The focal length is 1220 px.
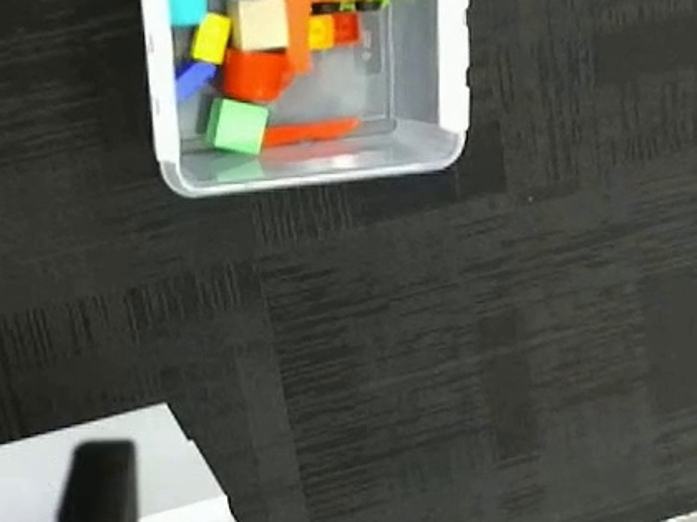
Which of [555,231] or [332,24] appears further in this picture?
[555,231]

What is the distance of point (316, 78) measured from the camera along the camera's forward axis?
4.699 feet

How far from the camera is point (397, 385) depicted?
155.3 cm

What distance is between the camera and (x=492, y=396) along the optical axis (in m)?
1.603

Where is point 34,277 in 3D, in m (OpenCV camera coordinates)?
(-0.360, 0.019, 1.368)

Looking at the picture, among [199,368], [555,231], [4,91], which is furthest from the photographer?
[555,231]

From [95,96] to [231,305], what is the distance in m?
0.295

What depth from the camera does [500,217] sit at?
1554 millimetres

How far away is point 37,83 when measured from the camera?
1323 mm

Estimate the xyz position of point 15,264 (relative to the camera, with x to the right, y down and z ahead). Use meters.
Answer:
(-0.378, 0.004, 1.357)

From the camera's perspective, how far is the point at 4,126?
4.330 feet

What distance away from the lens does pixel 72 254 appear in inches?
54.24

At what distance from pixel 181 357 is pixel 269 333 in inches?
4.41

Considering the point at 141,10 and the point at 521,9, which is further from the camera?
the point at 521,9

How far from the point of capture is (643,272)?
1.641 m

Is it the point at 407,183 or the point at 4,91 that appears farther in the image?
the point at 407,183

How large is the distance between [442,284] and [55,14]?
22.54 inches

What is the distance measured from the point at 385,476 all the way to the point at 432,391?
126mm

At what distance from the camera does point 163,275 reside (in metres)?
1.421

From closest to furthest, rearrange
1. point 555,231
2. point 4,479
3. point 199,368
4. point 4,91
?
point 4,479 → point 4,91 → point 199,368 → point 555,231

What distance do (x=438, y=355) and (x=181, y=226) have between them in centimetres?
37.9

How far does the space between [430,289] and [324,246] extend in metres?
0.154

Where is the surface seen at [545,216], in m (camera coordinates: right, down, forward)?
(0.245, -0.054, 1.575)
